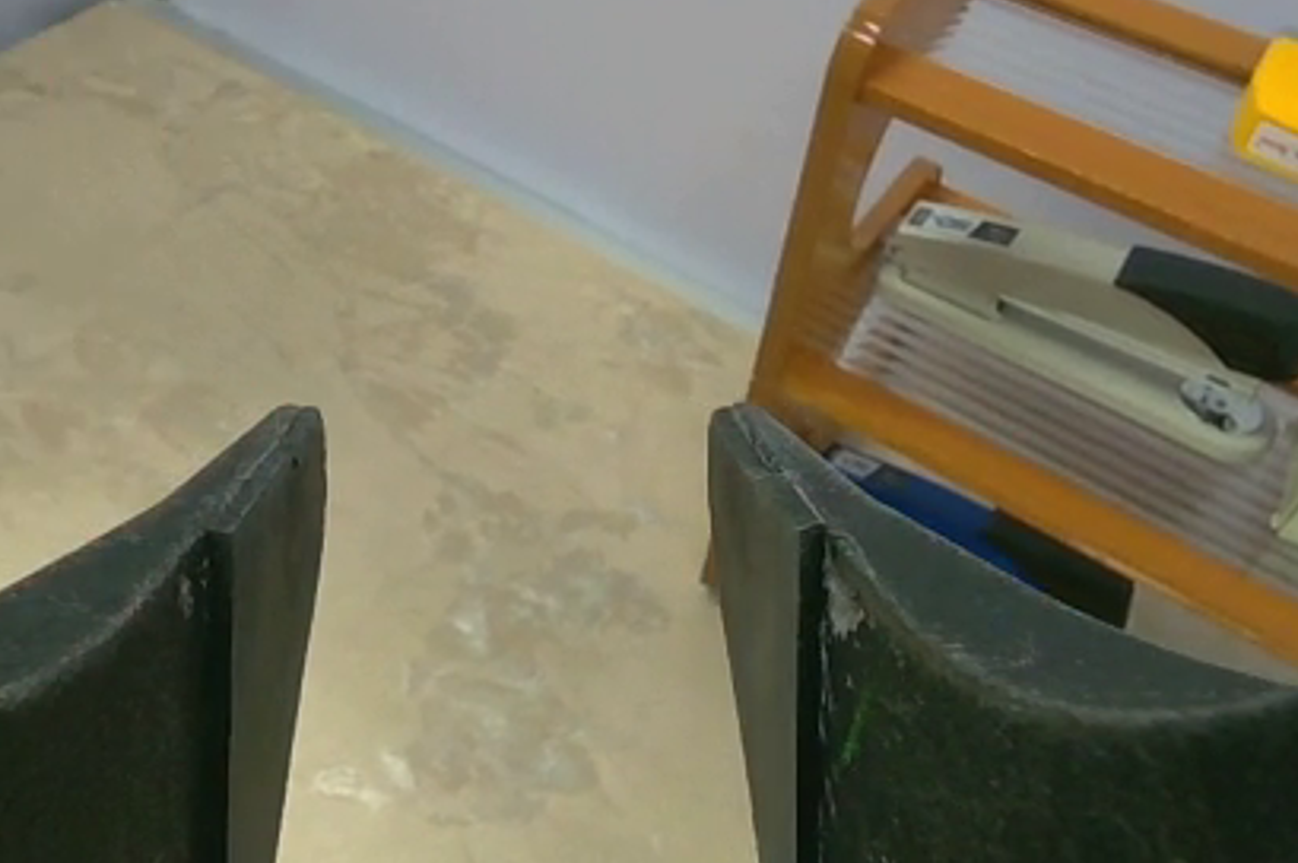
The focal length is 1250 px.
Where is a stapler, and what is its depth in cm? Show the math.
Pixel: (1172, 341)
Edge pixels: (901, 224), (1272, 382)
Apparent span = sqrt((1272 - 901)^2 + (382 - 224)^2) = 403 px
Physical span ≈ 13.8 cm
Depth = focal length * physical span / apparent span = 1250 * 13.8 / 403 = 42.8 cm
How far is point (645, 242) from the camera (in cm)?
74.5
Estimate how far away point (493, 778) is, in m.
0.510
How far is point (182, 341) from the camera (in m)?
0.674
